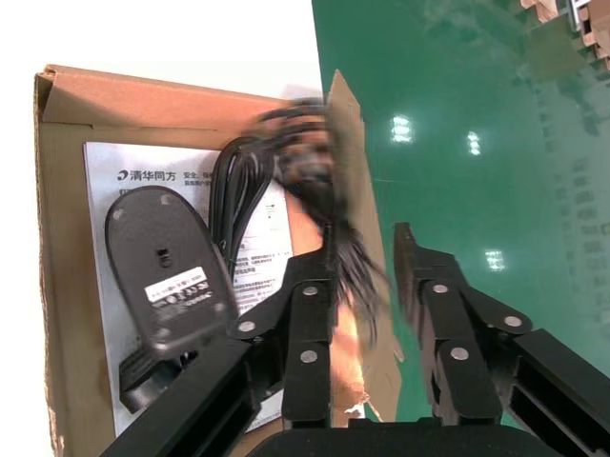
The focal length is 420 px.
Operator: camera distance: the point at <260, 171> less than the printed leaflet seen at <127, 171>?
Robot: no
Operator: Depth reading at the black mouse seen at <166, 270>? Use millimetres. Just the number.
Robot: 265
Operator: Is the point at <83, 347> out past 200 mm from the camera?
Robot: yes
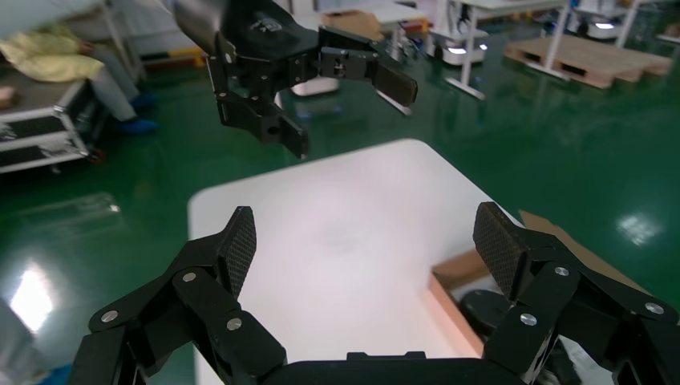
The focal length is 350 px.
Operator: camera distance: the point at <129, 136> less than the box wall seen at <452, 308>?
Robot: no
Operator: Depth reading at the point at <154, 118>? Use millimetres. Just the number.
Robot: 2672
Operator: Is the point at <468, 121> out past 3000 mm from the camera?
Robot: no
